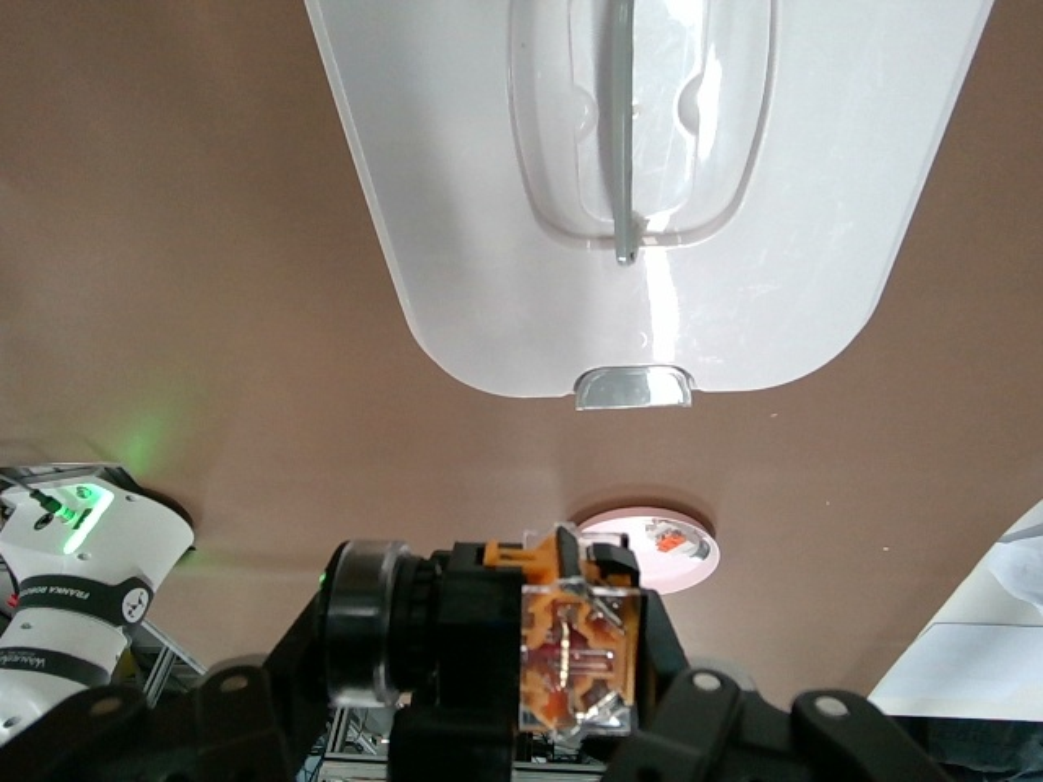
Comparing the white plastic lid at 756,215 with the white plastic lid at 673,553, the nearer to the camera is the white plastic lid at 756,215.
